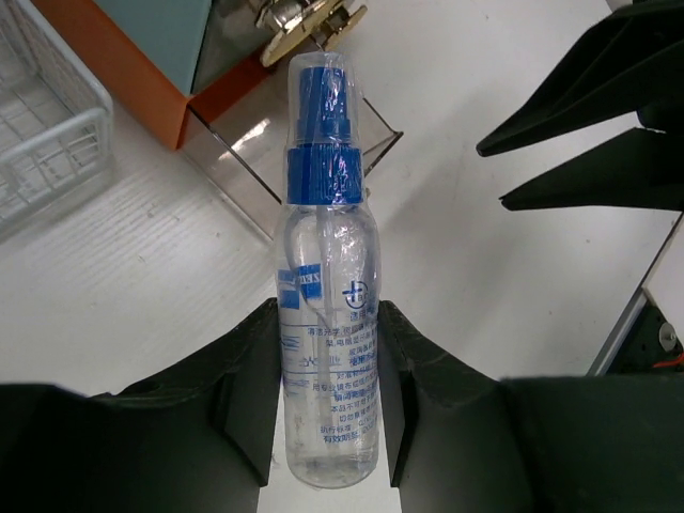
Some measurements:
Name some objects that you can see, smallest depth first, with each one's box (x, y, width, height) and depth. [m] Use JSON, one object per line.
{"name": "orange box", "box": [33, 0, 236, 150], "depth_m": 0.191}
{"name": "white plastic basket", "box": [0, 0, 112, 233], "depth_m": 0.222}
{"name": "clear plastic box", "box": [183, 61, 220, 177], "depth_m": 0.265}

